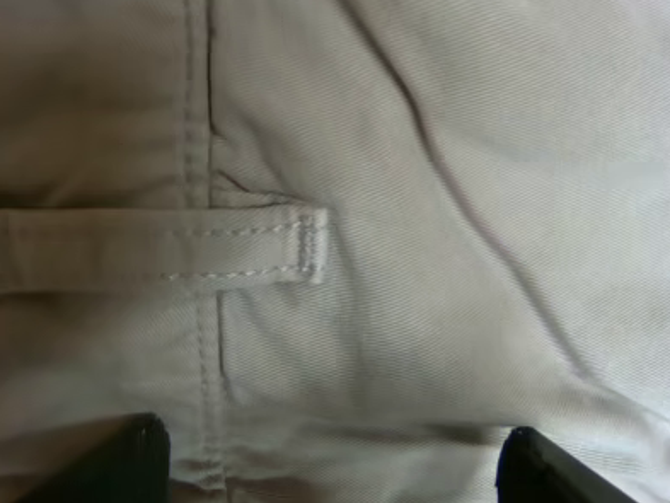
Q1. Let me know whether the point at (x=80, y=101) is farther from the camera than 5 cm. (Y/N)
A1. Y

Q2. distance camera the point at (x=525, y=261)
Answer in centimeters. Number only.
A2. 9.5

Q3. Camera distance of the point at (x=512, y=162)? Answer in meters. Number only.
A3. 0.093

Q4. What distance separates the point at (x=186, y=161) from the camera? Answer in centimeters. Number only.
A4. 8.9

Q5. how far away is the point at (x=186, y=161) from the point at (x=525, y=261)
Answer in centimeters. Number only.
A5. 5.9

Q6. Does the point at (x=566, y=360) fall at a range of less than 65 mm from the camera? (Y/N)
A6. N

